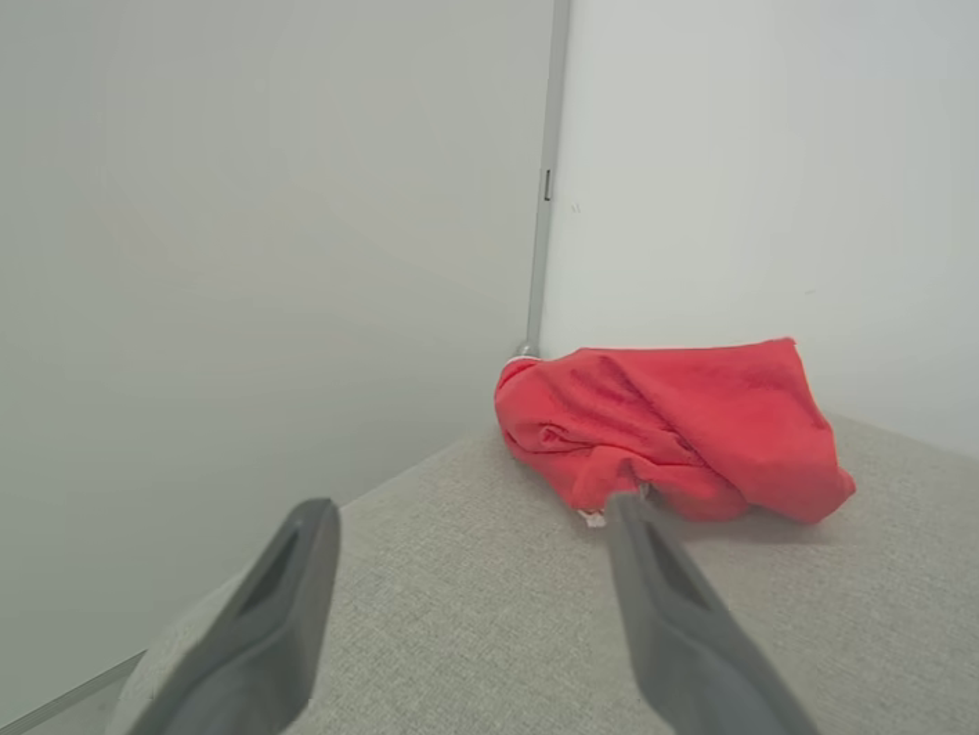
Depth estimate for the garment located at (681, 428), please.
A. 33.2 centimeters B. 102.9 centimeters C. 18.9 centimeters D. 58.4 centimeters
A
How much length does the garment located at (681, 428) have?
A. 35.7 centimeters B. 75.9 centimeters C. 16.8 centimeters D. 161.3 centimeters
C
